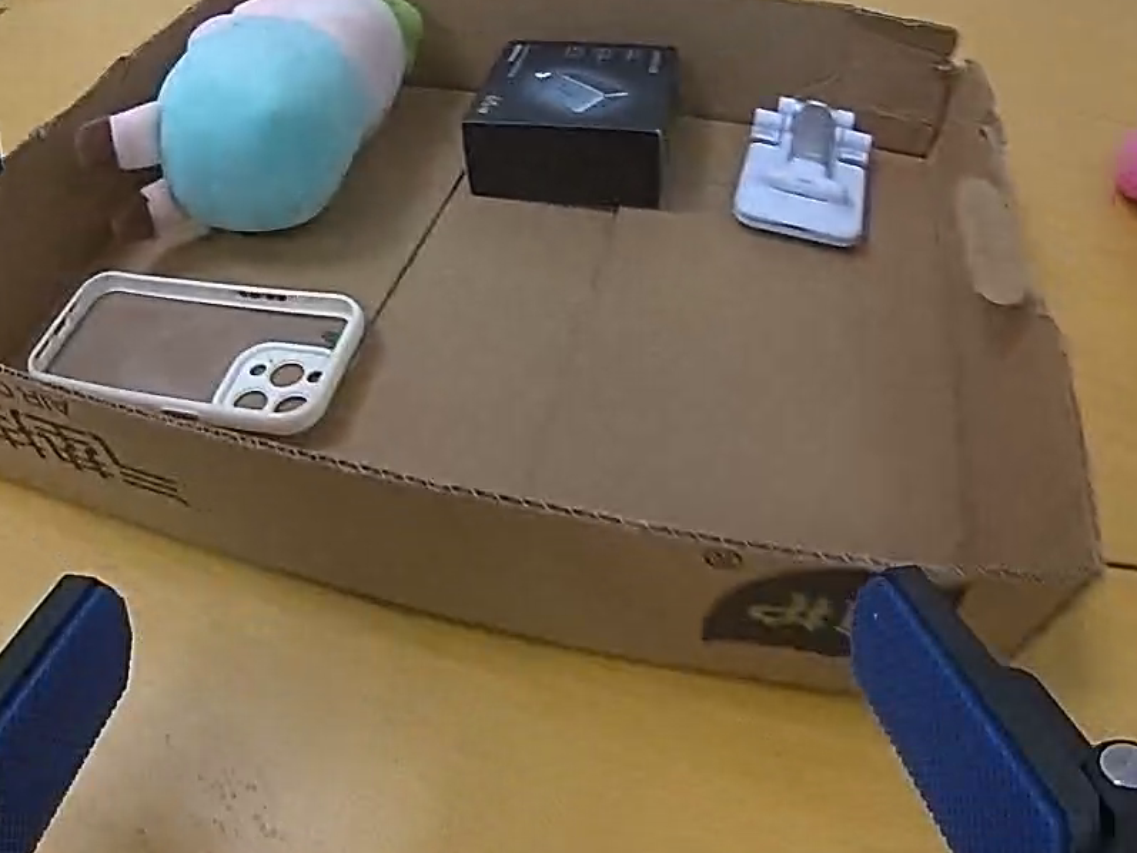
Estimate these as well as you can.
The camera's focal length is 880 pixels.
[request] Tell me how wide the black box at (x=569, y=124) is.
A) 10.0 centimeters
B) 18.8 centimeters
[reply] A
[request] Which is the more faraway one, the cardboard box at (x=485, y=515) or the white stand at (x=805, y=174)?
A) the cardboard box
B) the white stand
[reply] B
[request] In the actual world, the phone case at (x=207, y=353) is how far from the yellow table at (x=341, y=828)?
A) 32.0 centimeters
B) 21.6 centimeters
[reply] B
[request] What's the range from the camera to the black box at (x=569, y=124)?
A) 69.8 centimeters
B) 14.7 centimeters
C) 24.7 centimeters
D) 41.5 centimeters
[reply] D
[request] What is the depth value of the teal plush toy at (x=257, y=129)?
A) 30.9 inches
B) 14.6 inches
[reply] B
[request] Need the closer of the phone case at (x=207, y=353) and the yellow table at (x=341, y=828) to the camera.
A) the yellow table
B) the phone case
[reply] A
